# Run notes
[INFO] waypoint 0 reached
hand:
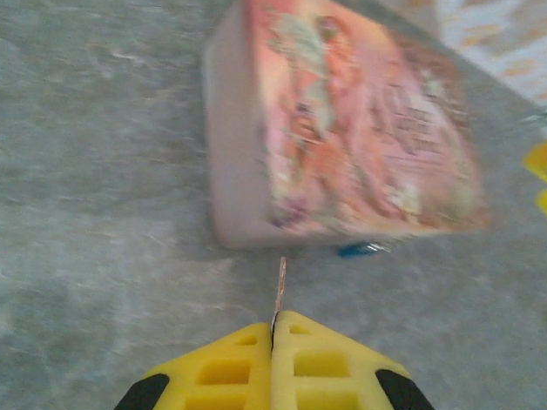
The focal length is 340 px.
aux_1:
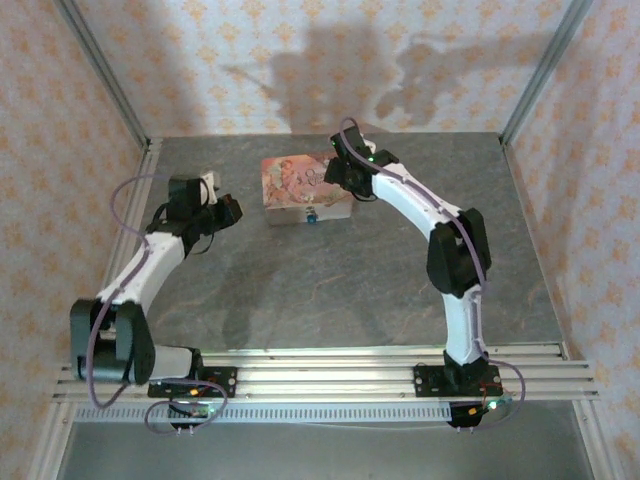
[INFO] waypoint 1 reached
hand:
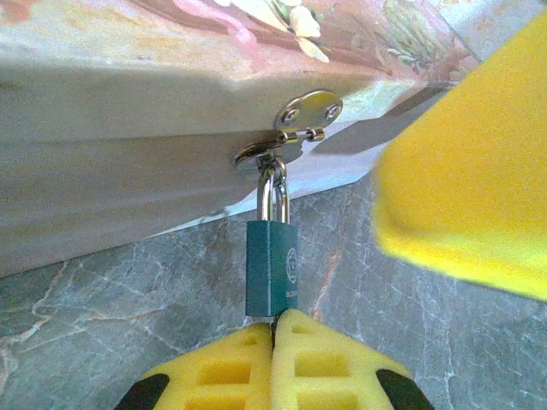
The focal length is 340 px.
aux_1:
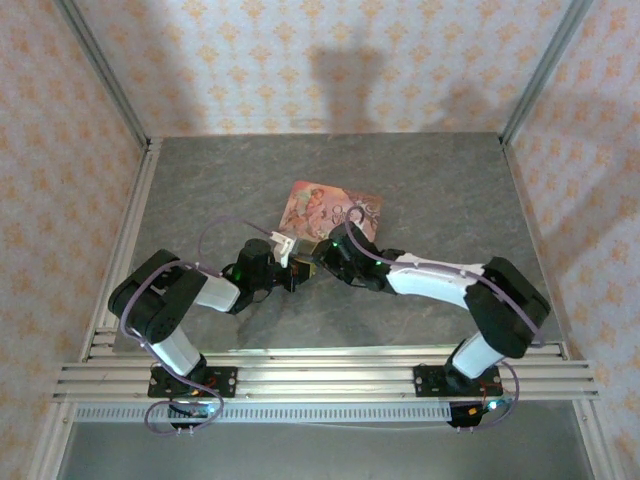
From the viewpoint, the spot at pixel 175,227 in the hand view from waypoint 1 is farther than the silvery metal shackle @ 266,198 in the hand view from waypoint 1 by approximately 0.04 metres.
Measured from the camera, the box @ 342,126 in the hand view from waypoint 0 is 0.23 metres away.
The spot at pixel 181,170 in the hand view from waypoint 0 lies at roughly 0.25 metres from the camera.
